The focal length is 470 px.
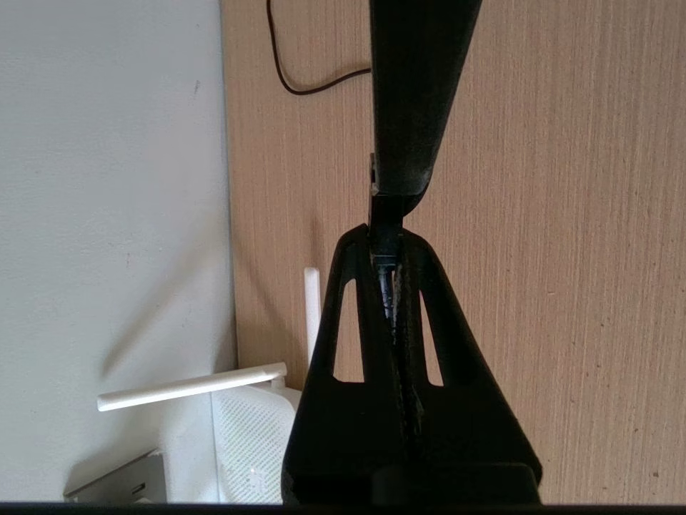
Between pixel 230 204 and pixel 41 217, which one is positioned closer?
pixel 41 217

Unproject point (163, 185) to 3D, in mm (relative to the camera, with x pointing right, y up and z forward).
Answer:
(-170, 68, 445)

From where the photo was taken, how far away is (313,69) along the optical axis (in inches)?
16.64

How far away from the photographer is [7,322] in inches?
13.65

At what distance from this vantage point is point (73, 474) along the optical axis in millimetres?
391

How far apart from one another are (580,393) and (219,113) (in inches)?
16.47

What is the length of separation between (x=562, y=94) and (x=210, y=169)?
33.4 cm

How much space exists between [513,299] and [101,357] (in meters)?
0.346

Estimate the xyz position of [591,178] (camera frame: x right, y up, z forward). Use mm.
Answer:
(161, 51, 301)

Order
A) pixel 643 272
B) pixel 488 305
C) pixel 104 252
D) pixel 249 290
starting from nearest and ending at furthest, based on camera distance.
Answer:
1. pixel 643 272
2. pixel 488 305
3. pixel 104 252
4. pixel 249 290

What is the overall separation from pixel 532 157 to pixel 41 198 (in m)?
0.366

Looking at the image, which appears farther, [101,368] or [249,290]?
[249,290]

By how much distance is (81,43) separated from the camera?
37.9 cm

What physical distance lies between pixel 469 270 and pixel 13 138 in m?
0.353

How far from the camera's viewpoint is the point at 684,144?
271mm

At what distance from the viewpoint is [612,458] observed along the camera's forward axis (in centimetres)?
31.2

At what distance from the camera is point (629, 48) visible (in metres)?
0.283

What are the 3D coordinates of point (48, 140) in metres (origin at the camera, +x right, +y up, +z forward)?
(-0.229, 0.091, 0.363)

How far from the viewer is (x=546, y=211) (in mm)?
319

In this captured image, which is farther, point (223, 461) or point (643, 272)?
point (223, 461)

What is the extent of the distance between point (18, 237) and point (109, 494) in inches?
9.38

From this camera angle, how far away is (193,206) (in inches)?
18.63

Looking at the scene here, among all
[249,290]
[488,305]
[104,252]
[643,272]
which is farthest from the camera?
[249,290]
